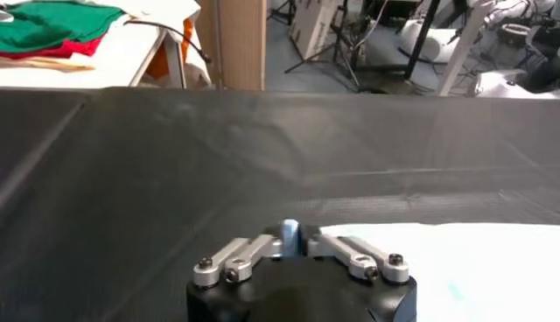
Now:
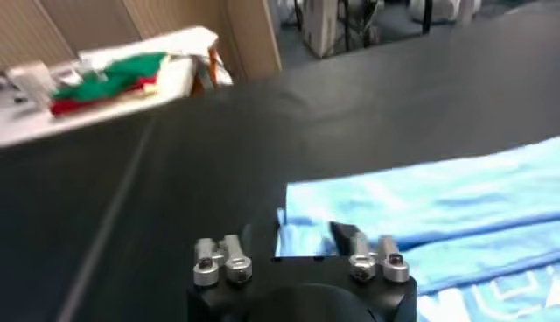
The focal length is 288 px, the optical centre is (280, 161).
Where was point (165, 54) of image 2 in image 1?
[121, 12]
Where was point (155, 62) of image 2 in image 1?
[101, 20]
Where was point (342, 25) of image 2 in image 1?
[335, 34]
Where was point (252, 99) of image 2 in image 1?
[228, 127]
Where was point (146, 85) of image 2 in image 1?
[76, 54]
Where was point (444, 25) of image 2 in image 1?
[428, 65]
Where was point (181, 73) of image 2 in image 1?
[137, 47]
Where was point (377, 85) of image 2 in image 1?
[407, 160]
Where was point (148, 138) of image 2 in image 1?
[45, 151]
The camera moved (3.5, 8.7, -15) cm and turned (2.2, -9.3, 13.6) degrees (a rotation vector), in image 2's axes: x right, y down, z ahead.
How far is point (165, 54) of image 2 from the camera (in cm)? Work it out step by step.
Match in image 1: (121, 12)
Lens distortion: small
With the camera's turn undone = (121, 12) rotated by (-2.2, 9.3, -13.6) degrees = (153, 69)
Parallax in y = 69 - 54 = 15 px
Pixels from centre = 69 - 161 = -92 px
Depth = (focal length × move down - pixels from centre × move ahead) / parallax = (288 × 8.7 - (-92) × (-15)) / 15 = (2505.6 - 1380) / 15 = 1125.6 / 15 = 75.0 cm
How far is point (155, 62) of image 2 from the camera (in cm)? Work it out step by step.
Match in image 1: (101, 20)
Lens distortion: small
With the camera's turn undone = (101, 20) rotated by (-2.2, 9.3, -13.6) degrees = (139, 81)
Parallax in y = 81 - 62 = 19 px
Pixels from centre = 81 - 161 = -80 px
Depth = (focal length × move down - pixels from centre × move ahead) / parallax = (288 × 8.7 - (-80) × (-15)) / 19 = (2505.6 - 1200) / 19 = 1305.6 / 19 = 68.7 cm
